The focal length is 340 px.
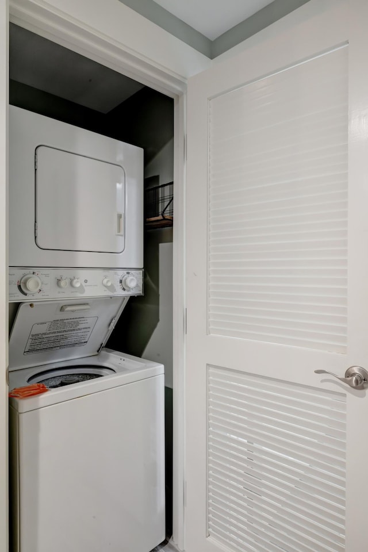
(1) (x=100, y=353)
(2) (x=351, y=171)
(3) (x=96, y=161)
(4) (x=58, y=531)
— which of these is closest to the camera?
(2) (x=351, y=171)

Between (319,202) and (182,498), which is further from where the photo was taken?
(182,498)

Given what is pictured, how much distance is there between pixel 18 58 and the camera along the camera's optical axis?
180cm

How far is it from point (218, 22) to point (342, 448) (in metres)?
1.96

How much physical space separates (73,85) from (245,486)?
2332 mm

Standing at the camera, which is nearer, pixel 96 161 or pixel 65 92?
pixel 96 161

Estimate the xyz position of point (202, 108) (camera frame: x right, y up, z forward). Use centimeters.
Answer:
(9, 77, 155)

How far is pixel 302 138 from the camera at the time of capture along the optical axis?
1.24 m

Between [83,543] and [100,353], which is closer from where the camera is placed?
[83,543]

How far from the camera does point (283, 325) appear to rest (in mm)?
1294

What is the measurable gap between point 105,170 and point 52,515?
1.50m

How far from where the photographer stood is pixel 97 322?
1.89 m

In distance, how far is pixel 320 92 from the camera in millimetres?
1183

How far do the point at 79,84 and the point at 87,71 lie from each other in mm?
150

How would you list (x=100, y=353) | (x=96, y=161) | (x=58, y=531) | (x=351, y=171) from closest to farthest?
(x=351, y=171) → (x=58, y=531) → (x=96, y=161) → (x=100, y=353)

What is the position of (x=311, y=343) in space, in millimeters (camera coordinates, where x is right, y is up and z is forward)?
(461, -245, 1222)

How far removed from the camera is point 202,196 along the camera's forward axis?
156 centimetres

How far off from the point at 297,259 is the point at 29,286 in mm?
1069

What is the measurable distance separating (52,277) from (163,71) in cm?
107

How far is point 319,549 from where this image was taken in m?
1.20

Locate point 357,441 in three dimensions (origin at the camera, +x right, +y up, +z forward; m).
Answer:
(0.56, -0.54, 1.09)

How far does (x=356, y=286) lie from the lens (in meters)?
1.09

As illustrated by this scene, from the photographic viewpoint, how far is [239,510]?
1429mm
